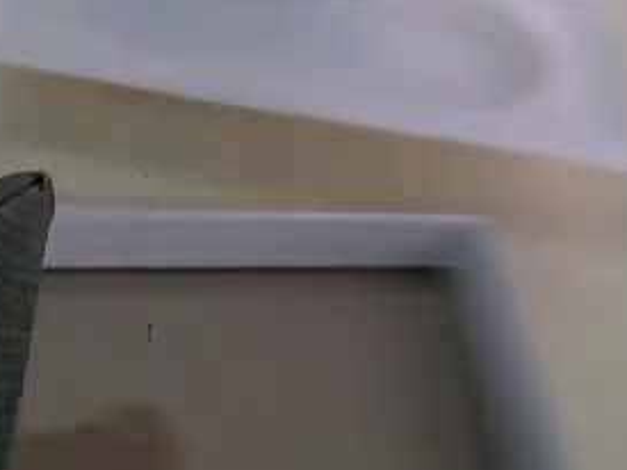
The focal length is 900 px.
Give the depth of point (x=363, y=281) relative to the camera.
219 mm
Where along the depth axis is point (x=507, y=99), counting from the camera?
271 mm
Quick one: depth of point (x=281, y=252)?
218 mm
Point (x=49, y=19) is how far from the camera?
246 mm
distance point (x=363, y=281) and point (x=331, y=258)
9 mm
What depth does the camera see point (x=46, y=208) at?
99 mm
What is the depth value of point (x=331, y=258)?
220 mm
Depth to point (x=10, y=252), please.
88 mm
